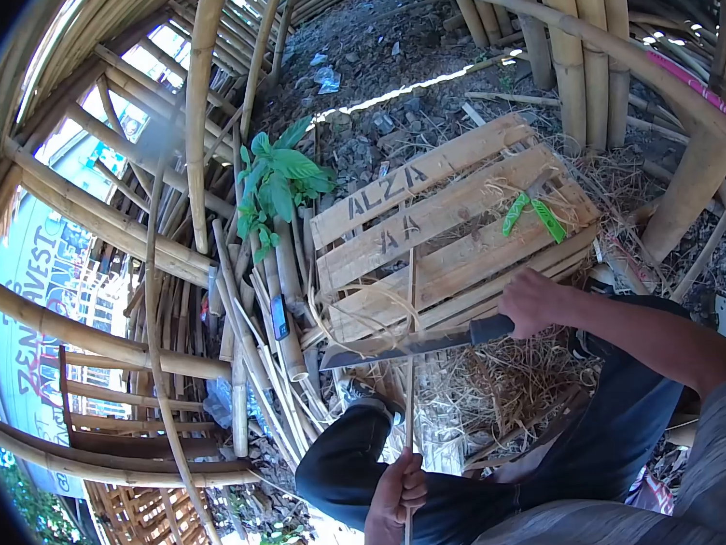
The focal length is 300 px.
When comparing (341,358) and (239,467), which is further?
(239,467)

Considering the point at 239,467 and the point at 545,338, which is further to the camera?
the point at 239,467

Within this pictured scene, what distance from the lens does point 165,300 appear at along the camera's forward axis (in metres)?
1.36

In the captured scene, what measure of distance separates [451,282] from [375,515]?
426mm

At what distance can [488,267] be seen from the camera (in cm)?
51.0

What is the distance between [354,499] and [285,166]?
1105 millimetres

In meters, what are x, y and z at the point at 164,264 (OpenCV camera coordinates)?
(-1.020, -0.038, 1.259)

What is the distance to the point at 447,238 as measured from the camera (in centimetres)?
93.7

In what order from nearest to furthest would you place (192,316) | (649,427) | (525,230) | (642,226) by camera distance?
(649,427) < (525,230) < (642,226) < (192,316)

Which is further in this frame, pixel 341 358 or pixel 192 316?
pixel 192 316

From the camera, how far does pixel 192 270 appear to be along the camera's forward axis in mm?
1350

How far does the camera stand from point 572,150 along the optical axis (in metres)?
0.76

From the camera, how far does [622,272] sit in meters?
0.59

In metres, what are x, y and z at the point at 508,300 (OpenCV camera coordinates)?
(0.214, 0.042, 0.400)

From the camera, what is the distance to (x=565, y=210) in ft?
1.48

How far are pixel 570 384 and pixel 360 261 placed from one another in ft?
2.25

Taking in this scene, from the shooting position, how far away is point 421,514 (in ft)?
1.35

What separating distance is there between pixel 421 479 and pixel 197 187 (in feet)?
3.58

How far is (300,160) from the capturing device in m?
1.09

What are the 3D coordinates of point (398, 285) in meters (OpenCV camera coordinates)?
(0.069, 0.025, 0.580)

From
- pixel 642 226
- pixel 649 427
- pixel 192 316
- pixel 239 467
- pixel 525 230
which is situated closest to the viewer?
pixel 649 427

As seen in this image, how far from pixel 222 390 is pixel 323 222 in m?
0.98

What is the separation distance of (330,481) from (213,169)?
2.05 meters
